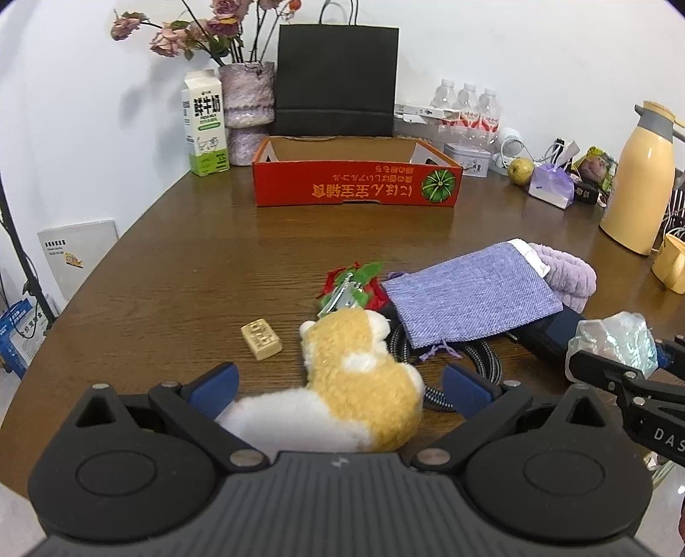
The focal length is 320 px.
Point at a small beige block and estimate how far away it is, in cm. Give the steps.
Pixel: (260, 337)
Endpoints: (248, 346), (273, 331)
Apparent size = √((273 - 248)² + (346 - 331)²) = 29 px
Real size ≈ 2.2 cm
Depth = focal length · real size / apparent size = 320 · 2.2 / 29 = 24.3 cm
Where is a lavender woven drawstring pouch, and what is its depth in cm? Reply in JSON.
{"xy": [483, 292], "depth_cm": 25.2}
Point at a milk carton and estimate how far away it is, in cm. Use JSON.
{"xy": [203, 101], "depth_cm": 52.8}
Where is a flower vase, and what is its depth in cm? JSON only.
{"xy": [246, 84], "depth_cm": 54.7}
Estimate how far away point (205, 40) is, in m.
0.484
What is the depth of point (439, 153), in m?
0.543
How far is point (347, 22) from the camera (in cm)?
57.0
